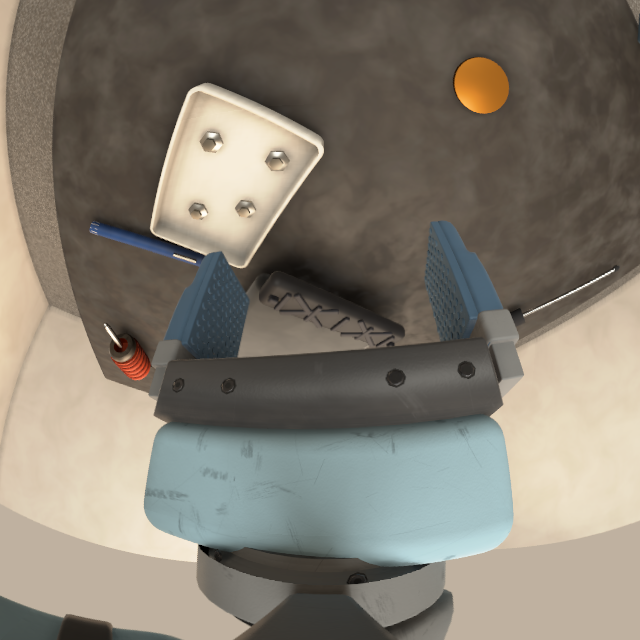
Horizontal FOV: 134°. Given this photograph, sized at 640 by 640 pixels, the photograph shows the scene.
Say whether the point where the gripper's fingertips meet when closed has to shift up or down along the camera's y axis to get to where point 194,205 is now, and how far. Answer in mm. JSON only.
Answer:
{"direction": "up", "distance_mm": 90}

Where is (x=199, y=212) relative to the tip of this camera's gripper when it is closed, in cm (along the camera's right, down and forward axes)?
(-12.6, -8.2, 11.8)

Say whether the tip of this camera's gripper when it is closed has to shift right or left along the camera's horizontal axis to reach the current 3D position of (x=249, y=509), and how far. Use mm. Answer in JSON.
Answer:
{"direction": "left", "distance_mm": 19}

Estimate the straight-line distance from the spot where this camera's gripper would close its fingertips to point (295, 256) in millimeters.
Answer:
198

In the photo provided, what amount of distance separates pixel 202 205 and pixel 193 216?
1.5cm

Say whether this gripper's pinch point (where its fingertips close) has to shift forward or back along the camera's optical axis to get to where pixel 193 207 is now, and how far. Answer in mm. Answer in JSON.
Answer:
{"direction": "forward", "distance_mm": 115}

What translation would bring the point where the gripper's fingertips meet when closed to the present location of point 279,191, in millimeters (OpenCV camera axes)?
(-42, -95, 111)

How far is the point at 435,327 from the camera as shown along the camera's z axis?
443 millimetres

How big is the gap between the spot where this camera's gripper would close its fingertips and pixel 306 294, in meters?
0.174

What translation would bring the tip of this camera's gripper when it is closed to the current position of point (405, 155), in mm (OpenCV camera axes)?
(72, -120, 78)

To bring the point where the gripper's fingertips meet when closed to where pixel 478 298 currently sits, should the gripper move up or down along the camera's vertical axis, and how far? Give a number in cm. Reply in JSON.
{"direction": "down", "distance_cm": 2.0}

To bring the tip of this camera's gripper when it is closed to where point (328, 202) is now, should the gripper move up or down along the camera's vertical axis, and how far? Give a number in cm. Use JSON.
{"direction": "up", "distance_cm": 8.9}

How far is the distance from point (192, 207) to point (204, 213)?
0.015 metres

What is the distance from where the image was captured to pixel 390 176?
0.742ft

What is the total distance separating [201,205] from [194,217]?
0.015m

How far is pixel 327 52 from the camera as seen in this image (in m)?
0.133

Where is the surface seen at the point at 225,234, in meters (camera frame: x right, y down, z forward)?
(-0.105, -0.095, 0.282)

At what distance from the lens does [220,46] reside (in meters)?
0.122

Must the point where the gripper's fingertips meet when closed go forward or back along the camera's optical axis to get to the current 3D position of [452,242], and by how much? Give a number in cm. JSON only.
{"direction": "back", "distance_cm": 3.4}

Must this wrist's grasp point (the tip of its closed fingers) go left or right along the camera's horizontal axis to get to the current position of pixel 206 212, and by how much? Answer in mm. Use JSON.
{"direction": "left", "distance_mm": 121}
